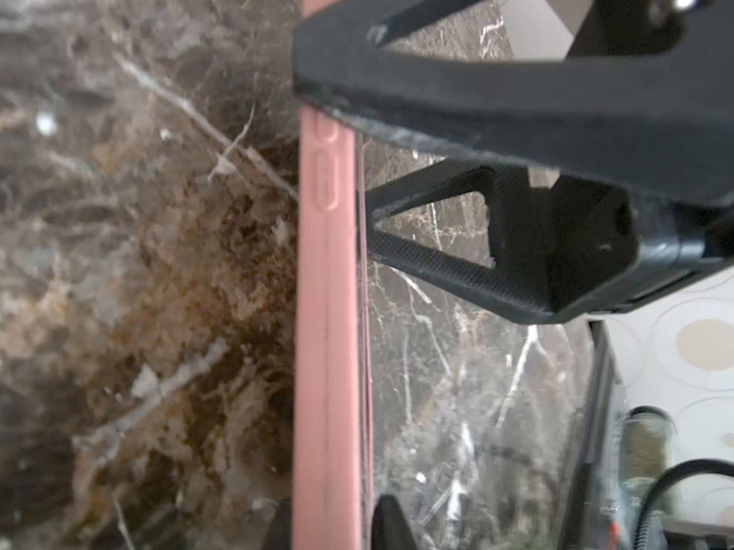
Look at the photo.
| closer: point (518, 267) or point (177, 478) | Point (177, 478). |
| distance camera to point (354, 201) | 0.080 m. |
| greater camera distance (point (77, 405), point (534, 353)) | Point (534, 353). |
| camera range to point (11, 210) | 0.082 m. |
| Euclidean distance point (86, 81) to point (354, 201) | 0.074 m. |
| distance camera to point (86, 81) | 0.099 m. |
